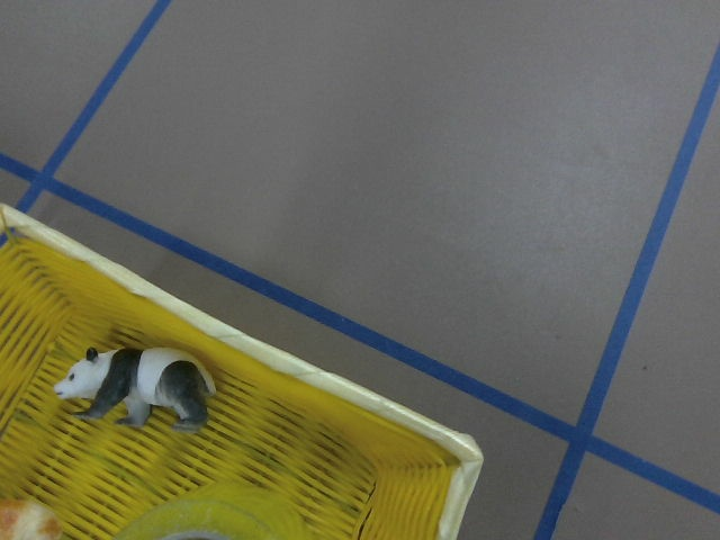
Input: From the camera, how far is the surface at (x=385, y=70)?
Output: 38.1 cm
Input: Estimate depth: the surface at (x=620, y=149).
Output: 36.0 cm
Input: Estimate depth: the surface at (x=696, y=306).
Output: 33.0 cm
